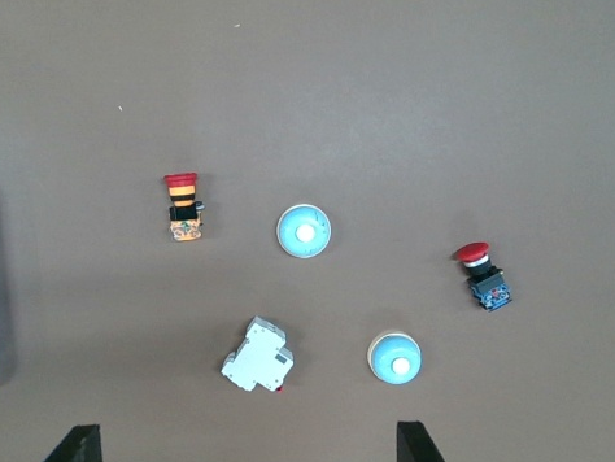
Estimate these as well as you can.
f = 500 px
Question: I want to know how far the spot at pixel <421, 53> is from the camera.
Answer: Approximately 603 millimetres.

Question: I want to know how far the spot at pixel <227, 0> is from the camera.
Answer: Approximately 583 millimetres.

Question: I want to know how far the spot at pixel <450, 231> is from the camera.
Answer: Approximately 624 millimetres.

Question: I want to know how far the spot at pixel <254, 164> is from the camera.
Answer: Approximately 602 millimetres.

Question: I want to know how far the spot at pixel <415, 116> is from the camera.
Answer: Approximately 609 millimetres.

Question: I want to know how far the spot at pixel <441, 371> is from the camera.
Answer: Approximately 639 millimetres.

